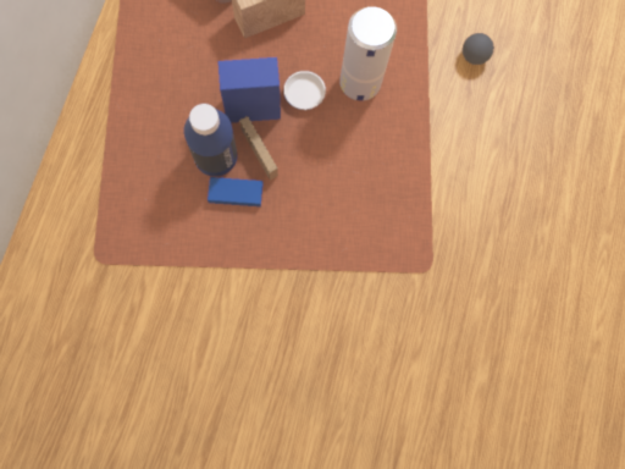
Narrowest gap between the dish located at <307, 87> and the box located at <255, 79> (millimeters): 7
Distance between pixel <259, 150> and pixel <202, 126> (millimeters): 105
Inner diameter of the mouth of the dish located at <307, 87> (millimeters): 49
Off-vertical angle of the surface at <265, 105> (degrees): 0
